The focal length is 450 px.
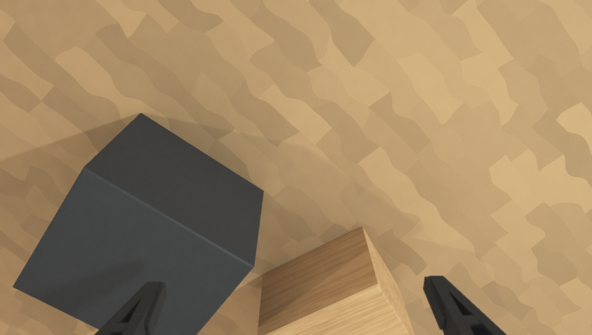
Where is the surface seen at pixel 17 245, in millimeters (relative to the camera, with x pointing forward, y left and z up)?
(300, 186, -52)

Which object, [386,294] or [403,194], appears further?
[403,194]

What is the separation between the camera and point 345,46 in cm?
24.9

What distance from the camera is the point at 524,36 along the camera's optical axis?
24.7 cm

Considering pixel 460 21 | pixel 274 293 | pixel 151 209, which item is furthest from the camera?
pixel 274 293

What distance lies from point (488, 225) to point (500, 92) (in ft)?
0.294

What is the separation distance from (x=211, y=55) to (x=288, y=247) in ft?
0.440

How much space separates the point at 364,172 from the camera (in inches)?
11.02

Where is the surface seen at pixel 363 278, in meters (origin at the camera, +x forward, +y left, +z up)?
(0.251, -0.038, -0.062)

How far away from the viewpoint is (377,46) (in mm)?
249

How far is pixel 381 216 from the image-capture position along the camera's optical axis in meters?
0.293

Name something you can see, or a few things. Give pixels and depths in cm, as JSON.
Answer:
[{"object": "box", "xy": [147, 232], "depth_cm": 20.3}, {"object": "block", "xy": [334, 293], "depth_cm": 25.4}]

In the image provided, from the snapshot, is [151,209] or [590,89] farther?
[590,89]

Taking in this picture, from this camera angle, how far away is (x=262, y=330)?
0.260 metres

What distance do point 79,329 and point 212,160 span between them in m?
0.174

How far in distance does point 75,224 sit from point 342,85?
0.156 metres

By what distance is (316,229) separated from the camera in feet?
0.973

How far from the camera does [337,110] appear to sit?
0.865ft
